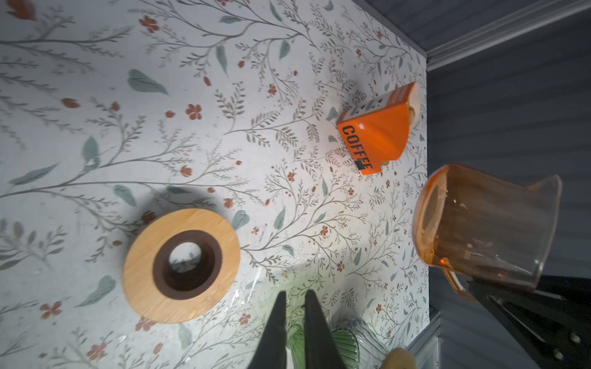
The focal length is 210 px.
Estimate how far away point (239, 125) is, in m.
0.254
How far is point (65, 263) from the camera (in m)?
0.167
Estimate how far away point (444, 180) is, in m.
0.195
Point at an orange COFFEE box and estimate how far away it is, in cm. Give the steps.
Pixel: (374, 140)
Endpoints: (374, 99), (400, 155)
Span in pixels = √((400 - 374)² + (155 - 99)²) = 62 px
Real span ≈ 9.0 cm
Depth = focal length × real span / span in pixels = 210 × 9.0 / 62 = 30.5 cm
